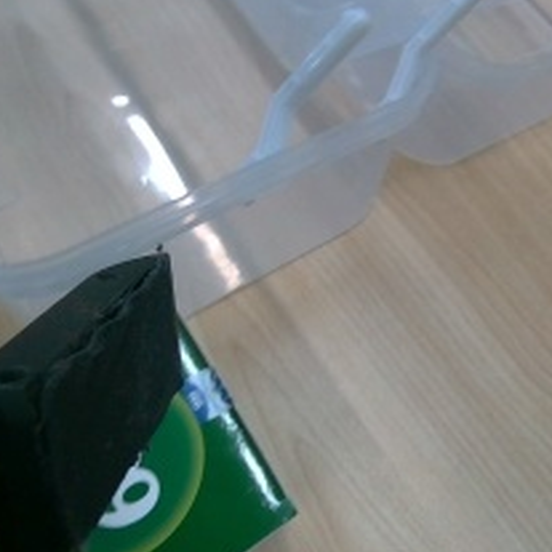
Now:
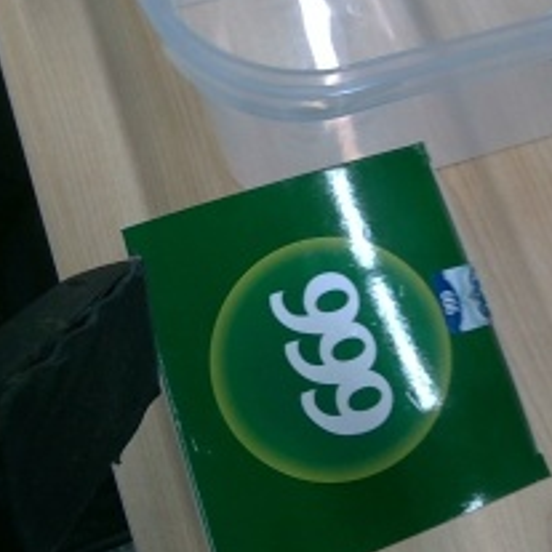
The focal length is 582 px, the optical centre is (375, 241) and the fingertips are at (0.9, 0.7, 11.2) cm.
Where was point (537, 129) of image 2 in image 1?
[303, 245]
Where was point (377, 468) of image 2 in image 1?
[156, 543]
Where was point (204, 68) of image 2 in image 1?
out of view
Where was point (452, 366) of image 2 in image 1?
[204, 448]
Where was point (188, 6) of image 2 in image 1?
out of view
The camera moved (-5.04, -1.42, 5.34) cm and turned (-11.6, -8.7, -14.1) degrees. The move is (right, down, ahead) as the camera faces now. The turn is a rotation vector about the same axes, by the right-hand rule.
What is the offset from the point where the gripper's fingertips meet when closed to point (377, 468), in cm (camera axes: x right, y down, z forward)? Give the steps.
Match in image 1: (156, 543)
Lens distortion: small
Without the rotation = (156, 543) rotated by (11.6, 8.7, 14.1) degrees = (218, 353)
Disparity in x = 218 - 377 = -159 px
Pixels from centre = 218 - 375 = -157 px
Depth = (focal length * move right - pixels from centre * move ahead) / disparity = (582 * (-5.04) - (-157) * 5.34) / (-159) = (-2933.28 - (-838.38)) / (-159) = -2094.9 / (-159) = 13.2 cm
Right of the camera = (x - centre x) * depth / focal length = (377 - 375) * 13.2 / 582 = 0.0 cm
Down from the camera = (y - centre y) * depth / focal length = (468 - 241) * 13.2 / 582 = 5.1 cm
From the fingertips = (right, down, depth) - fingertips = (0.0, 5.1, 13.2) - (0.9, 0.7, 11.2) = (-0.9, 4.4, 2.0) cm
Would closing now pinch that exact spot? no
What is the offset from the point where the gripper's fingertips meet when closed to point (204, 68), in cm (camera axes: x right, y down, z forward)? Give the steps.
Match in image 1: out of view, so can't triangulate
Depth ~ 12.0 cm
Right of the camera = (x - centre x) * depth / focal length = (204 - 375) * 12.0 / 582 = -3.5 cm
Down from the camera = (y - centre y) * depth / focal length = (68 - 241) * 12.0 / 582 = -3.6 cm
From the fingertips = (right, down, depth) - fingertips = (-3.5, -3.6, 12.0) - (0.9, 0.7, 11.2) = (-4.4, -4.3, 0.8) cm
Would closing now pinch that exact spot? no
